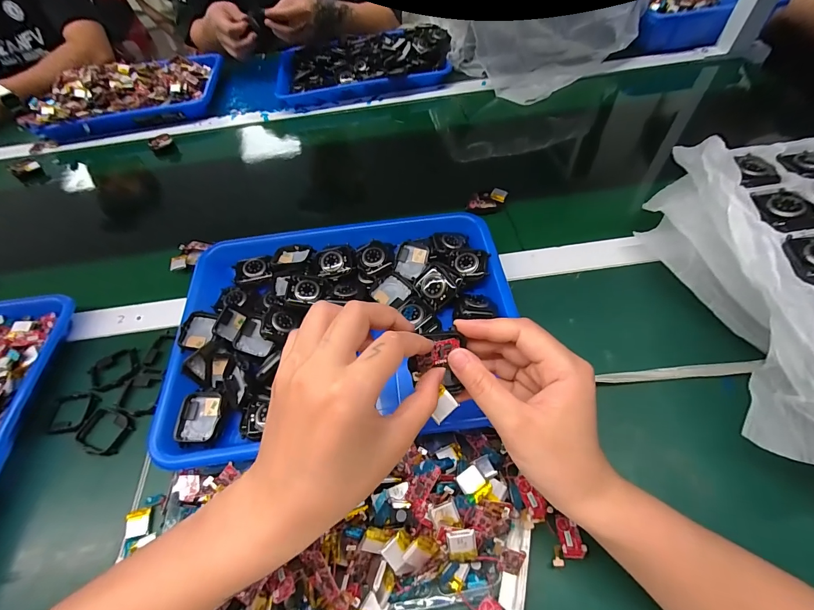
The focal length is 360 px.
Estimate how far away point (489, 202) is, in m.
0.47
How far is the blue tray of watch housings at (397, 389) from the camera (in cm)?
36.6
